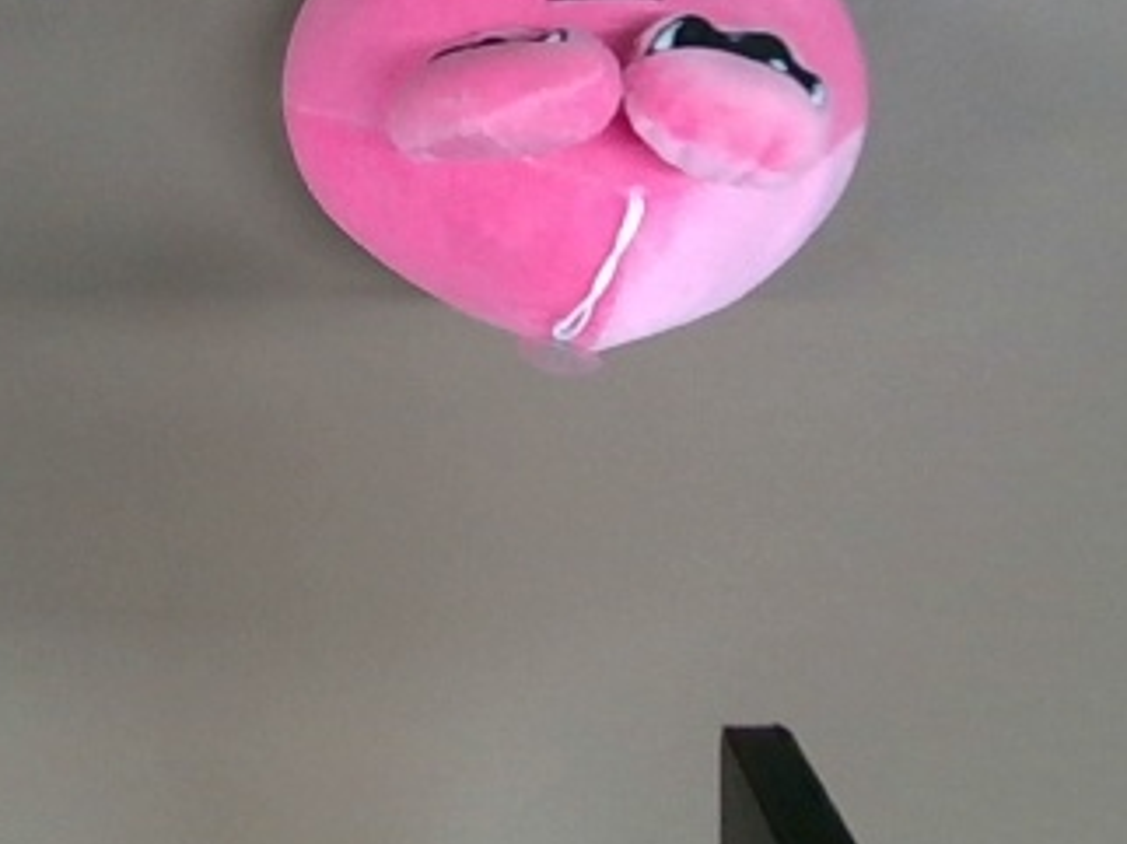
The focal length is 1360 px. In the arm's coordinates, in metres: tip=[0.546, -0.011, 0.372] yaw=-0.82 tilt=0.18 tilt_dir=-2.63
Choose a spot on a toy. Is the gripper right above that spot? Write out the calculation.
Toy: at (575, 99)
Where the gripper would land: (404, 216)
Offset right in the picture ≈ 0.046 m
Offset up in the picture ≈ 0.046 m
Picture right, in the arm's axes = (cos(yaw), sin(yaw)) = (cos(-0.82), sin(-0.82)) = (0.682, -0.731)
Picture up, in the arm's axes = (-sin(yaw), cos(yaw)) = (0.731, 0.682)
Move = offset right × picture right + offset up × picture up = 0.046 × (0.682, -0.731) + 0.046 × (0.731, 0.682) = (0.065, -0.002) m
New position = tip + move = (0.546, -0.011) + (0.065, -0.002) = (0.611, -0.013) m
Distance to move = √(0.065² + (-0.002)²) = 0.065 m
Lined up (within 0.02 m)? 0.065 ≥ 0.02, so no
